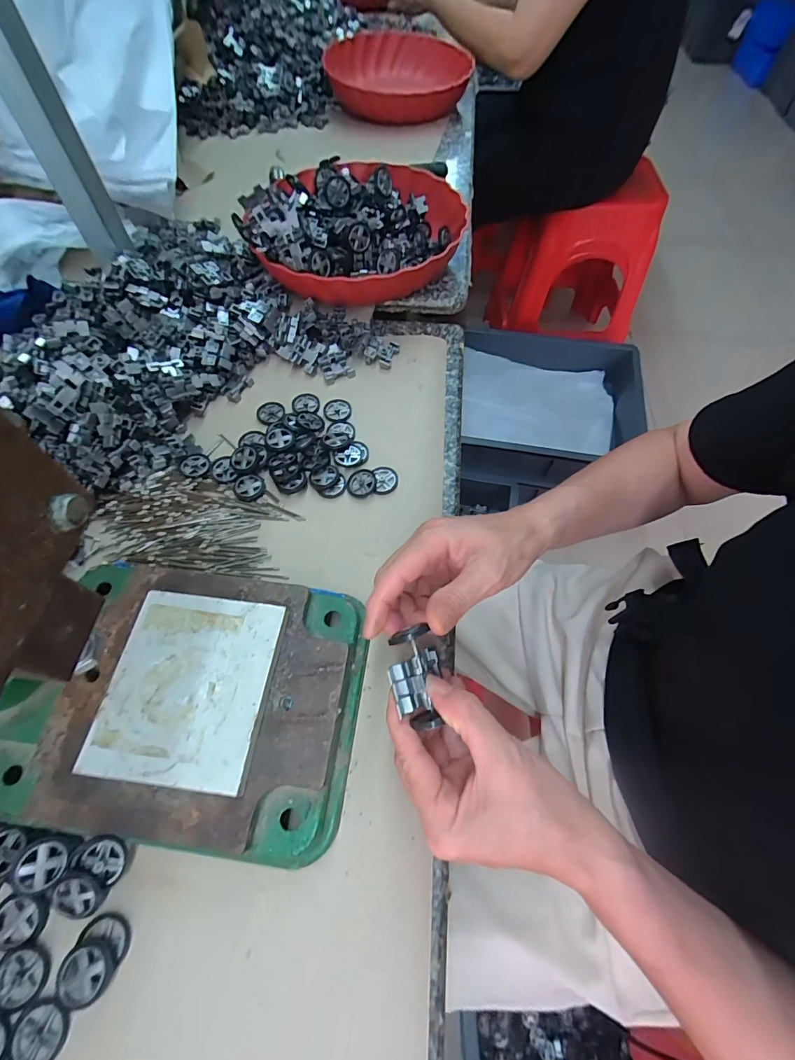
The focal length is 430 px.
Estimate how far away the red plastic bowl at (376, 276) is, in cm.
48.2
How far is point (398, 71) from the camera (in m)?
0.707
